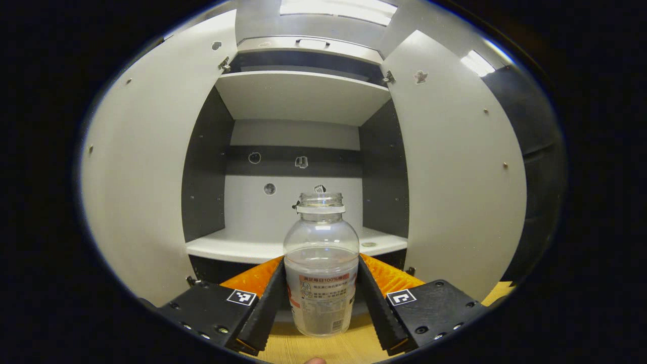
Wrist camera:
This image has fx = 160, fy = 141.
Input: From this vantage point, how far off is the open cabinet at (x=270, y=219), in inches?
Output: 19.8 in
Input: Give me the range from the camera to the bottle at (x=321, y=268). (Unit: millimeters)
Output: 97 mm
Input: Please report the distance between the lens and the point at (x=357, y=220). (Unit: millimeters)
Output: 578 mm
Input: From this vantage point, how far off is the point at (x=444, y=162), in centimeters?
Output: 23.0 cm
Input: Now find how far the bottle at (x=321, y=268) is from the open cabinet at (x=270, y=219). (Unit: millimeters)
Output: 451 mm
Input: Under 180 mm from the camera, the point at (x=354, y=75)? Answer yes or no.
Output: No
